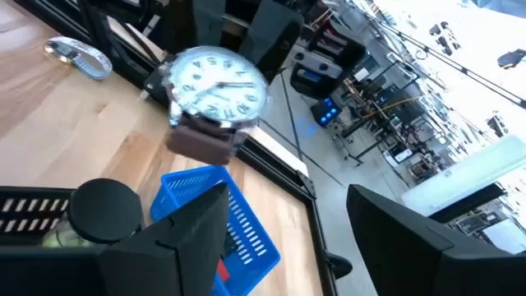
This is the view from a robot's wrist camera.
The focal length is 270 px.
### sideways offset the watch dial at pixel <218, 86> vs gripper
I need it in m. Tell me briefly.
0.027 meters left to line up with the watch dial at pixel <218, 86>.

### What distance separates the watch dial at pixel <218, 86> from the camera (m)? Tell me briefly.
About 0.097 meters from the camera.

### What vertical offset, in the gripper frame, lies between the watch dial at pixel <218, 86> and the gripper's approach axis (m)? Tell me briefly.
Just 0.043 meters up.

